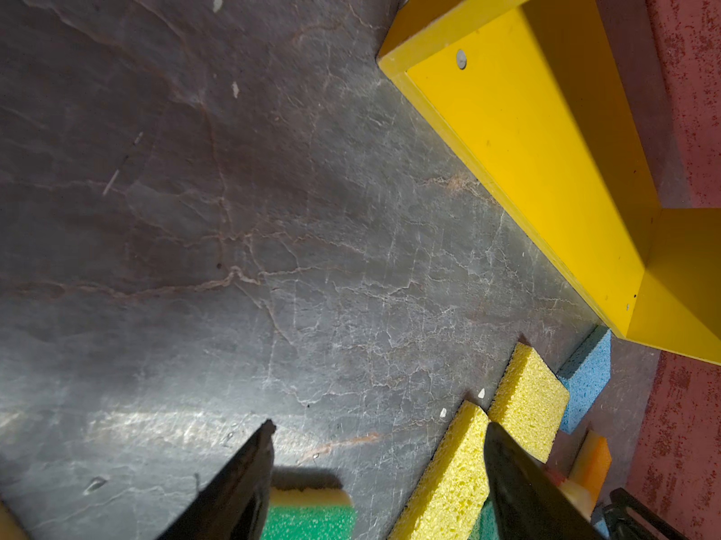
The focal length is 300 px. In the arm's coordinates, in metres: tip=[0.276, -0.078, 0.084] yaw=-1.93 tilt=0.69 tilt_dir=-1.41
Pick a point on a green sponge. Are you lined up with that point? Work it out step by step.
Green sponge: at (308, 514)
Where the gripper would land if it went straight down: (287, 356)
Offset right in the image ≈ 0.001 m
Offset up in the image ≈ -0.073 m
Image right, in the arm's axes = (cos(yaw), sin(yaw)) = (cos(-1.93), sin(-1.93)) = (-0.352, -0.936)
Image up, in the arm's axes = (-sin(yaw), cos(yaw)) = (0.936, -0.352)
Move = offset right * image right + offset up * image up = 0.001 * (-0.352, -0.936) + (-0.073) * (0.936, -0.352) = (-0.069, 0.025) m
New position = tip + move = (0.276, -0.078) + (-0.069, 0.025) = (0.207, -0.053) m
Distance to move = sqrt((-0.069)^2 + 0.025^2) = 0.073 m
Lined up (within 0.02 m)? 0.073 >= 0.02, so no
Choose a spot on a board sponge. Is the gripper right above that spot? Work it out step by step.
Board sponge: at (443, 505)
Where the gripper would land if it went straight down: (287, 356)
Offset right in the image ≈ 0.105 m
Offset up in the image ≈ -0.129 m
Image right, in the arm's axes = (cos(yaw), sin(yaw)) = (cos(-1.93), sin(-1.93)) = (-0.352, -0.936)
Image up, in the arm's axes = (-sin(yaw), cos(yaw)) = (0.936, -0.352)
Move = offset right * image right + offset up * image up = 0.105 * (-0.352, -0.936) + (-0.129) * (0.936, -0.352) = (-0.158, -0.053) m
New position = tip + move = (0.276, -0.078) + (-0.158, -0.053) = (0.118, -0.131) m
Distance to move = sqrt((-0.158)^2 + (-0.053)^2) = 0.167 m
Lined up (within 0.02 m)? 0.167 >= 0.02, so no
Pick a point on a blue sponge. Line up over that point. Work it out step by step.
Blue sponge: at (585, 372)
Where the gripper would land if it went straight down: (287, 356)
Offset right in the image ≈ 0.356 m
Offset up in the image ≈ -0.106 m
Image right, in the arm's axes = (cos(yaw), sin(yaw)) = (cos(-1.93), sin(-1.93)) = (-0.352, -0.936)
Image up, in the arm's axes = (-sin(yaw), cos(yaw)) = (0.936, -0.352)
Move = offset right * image right + offset up * image up = 0.356 * (-0.352, -0.936) + (-0.106) * (0.936, -0.352) = (-0.225, -0.296) m
New position = tip + move = (0.276, -0.078) + (-0.225, -0.296) = (0.051, -0.374) m
Distance to move = sqrt((-0.225)^2 + (-0.296)^2) = 0.372 m
Lined up before the move (within 0.02 m)? 0.372 >= 0.02, so no
